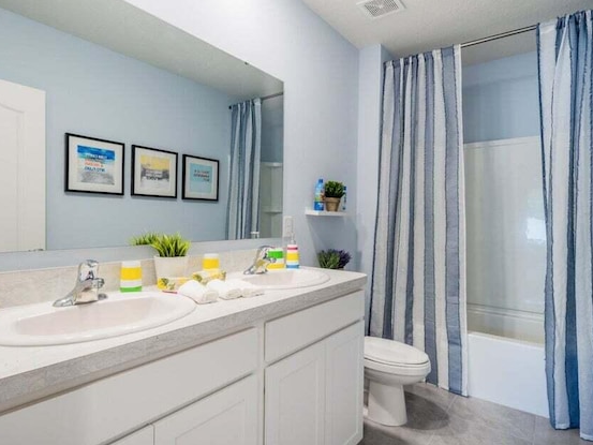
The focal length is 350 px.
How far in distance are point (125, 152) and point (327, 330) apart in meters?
1.03

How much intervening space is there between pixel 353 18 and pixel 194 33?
1.23m

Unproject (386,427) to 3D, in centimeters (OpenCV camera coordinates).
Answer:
(50, 113, 196)

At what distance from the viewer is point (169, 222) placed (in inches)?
56.5

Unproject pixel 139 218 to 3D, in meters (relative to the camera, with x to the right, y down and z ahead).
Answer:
(-0.59, -0.02, 1.34)

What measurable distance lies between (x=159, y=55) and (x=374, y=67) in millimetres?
1744

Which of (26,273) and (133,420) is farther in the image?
(26,273)

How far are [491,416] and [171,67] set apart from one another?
2.51 metres

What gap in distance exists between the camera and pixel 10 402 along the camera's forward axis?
611 mm

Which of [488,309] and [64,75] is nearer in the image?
[64,75]

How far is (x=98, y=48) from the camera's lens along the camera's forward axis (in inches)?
48.0

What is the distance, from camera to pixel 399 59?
8.55 feet

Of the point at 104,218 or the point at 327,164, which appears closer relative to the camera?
the point at 104,218

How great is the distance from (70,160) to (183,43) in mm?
694

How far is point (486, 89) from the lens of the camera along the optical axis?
300 cm

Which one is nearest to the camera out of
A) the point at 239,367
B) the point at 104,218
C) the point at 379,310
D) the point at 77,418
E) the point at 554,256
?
the point at 77,418

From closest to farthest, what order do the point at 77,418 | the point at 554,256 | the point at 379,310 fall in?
the point at 77,418 → the point at 554,256 → the point at 379,310

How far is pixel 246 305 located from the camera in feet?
3.54

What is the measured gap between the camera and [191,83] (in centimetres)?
152

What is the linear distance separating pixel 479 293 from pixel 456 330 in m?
0.85

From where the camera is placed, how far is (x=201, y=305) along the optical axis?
1076mm

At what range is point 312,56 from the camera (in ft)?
7.23

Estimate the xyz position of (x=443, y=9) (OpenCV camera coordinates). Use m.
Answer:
(0.90, -1.31, 2.17)
